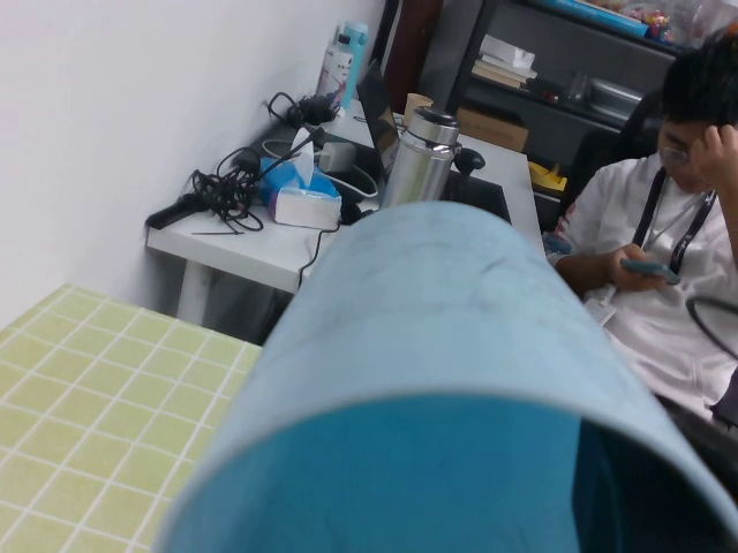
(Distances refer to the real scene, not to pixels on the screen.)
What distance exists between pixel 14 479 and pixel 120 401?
0.111 metres

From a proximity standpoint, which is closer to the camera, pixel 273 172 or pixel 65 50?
pixel 65 50

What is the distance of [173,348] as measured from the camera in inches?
26.42

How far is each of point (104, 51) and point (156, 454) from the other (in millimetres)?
334

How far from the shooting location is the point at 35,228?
58.7 centimetres

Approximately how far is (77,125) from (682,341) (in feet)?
2.992

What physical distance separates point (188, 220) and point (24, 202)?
0.887 feet

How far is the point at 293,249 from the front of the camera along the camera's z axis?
2.759 feet

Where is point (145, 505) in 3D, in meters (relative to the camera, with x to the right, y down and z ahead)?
(-0.162, 0.161, 0.509)

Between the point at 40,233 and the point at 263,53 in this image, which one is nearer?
the point at 40,233

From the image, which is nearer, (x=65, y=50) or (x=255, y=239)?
(x=65, y=50)

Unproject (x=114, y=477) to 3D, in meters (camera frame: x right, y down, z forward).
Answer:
(-0.189, 0.145, 0.522)

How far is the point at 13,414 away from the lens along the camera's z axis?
543 mm

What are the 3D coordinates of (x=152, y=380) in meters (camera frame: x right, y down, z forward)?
(-0.194, 0.088, 0.624)

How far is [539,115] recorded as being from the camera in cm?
203.2

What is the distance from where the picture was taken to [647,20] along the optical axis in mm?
1778

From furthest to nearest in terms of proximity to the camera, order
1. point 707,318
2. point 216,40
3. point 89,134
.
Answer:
point 707,318 → point 216,40 → point 89,134

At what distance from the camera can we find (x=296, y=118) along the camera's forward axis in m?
1.127

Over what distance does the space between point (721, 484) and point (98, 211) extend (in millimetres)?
664

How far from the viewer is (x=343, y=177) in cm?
100.6

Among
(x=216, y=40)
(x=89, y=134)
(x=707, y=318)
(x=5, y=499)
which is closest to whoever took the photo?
(x=5, y=499)

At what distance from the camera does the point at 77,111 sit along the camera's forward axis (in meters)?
0.584

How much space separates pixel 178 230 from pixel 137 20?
24.6 centimetres
